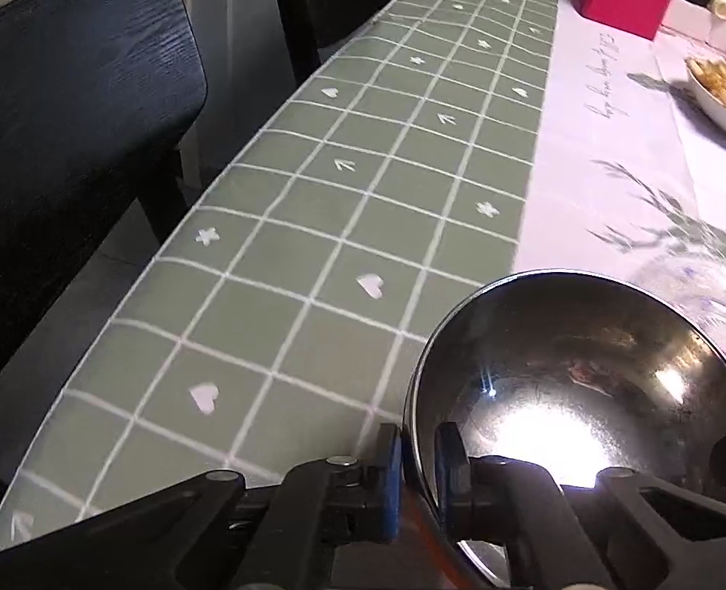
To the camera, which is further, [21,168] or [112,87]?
[112,87]

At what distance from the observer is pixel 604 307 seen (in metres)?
0.19

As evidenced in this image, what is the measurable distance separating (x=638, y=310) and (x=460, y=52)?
419mm

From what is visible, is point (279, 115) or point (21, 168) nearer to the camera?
point (21, 168)

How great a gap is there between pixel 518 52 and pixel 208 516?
0.58 meters

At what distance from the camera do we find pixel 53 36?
0.31m

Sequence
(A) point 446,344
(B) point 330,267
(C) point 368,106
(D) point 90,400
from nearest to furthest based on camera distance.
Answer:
(A) point 446,344
(D) point 90,400
(B) point 330,267
(C) point 368,106

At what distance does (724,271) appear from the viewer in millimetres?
336

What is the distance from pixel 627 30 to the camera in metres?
0.68

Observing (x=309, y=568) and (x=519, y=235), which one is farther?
(x=519, y=235)

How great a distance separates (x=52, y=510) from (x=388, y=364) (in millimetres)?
176

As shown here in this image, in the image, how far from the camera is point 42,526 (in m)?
0.20

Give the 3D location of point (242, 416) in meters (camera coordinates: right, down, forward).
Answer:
(-0.056, 0.055, 0.245)

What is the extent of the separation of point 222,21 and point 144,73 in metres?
0.89

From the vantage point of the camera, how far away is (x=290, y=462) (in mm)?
232

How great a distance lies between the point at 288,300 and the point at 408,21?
0.41 meters

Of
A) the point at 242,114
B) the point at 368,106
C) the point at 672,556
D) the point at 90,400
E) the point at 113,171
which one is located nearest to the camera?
the point at 672,556

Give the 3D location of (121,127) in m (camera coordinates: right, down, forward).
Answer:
(-0.189, -0.129, 0.387)

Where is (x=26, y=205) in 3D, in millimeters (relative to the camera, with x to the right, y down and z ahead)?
(-232, -61, 324)

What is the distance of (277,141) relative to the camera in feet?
1.28

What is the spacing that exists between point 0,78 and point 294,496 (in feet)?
1.15

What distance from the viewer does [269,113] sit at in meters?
1.28

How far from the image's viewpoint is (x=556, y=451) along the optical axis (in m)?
0.18
